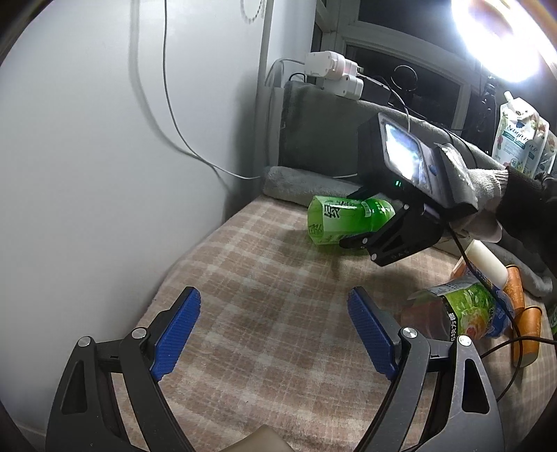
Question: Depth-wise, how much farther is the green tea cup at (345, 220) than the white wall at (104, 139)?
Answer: approximately 11.9 cm

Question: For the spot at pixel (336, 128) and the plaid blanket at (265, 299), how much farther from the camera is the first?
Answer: approximately 10.9 cm

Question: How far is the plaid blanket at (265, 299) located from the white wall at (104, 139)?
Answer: approximately 22.4 cm

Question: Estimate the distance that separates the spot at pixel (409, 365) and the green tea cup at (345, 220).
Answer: approximately 21.0 cm

